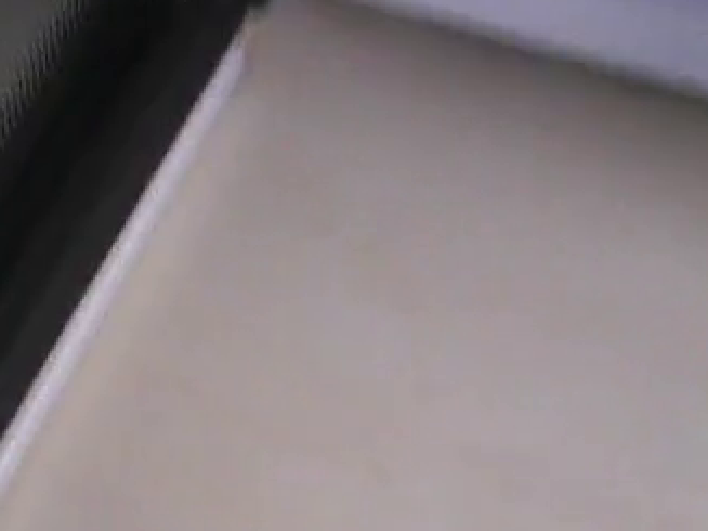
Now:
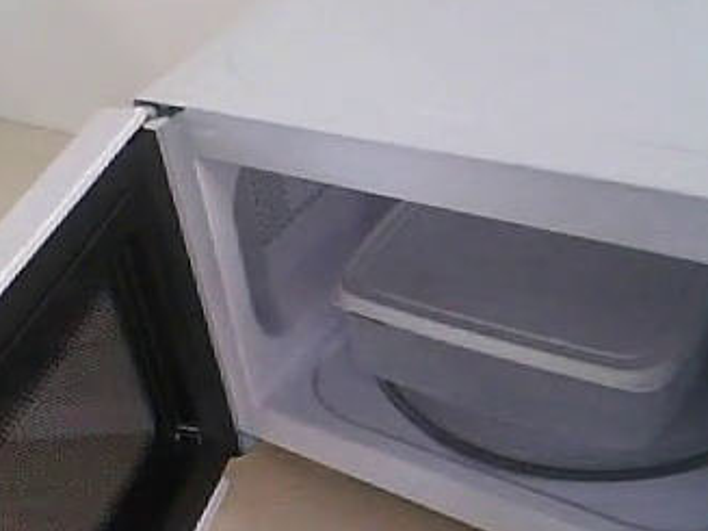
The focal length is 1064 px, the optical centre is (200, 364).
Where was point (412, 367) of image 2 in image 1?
out of view
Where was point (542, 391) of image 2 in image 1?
out of view
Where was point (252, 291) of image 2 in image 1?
out of view
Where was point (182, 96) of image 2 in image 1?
out of view
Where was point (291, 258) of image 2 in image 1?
out of view
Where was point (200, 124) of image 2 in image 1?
out of view
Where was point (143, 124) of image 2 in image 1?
out of view
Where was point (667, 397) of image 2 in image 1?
out of view
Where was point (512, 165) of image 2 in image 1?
out of view
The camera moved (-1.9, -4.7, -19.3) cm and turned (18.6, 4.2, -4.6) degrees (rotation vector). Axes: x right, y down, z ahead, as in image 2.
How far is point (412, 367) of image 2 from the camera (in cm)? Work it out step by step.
In image 1: out of view, so can't triangulate
Depth by eye ≈ 61.1 cm
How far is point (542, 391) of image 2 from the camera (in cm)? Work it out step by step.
In image 1: out of view, so can't triangulate
Depth by eye ≈ 56.8 cm
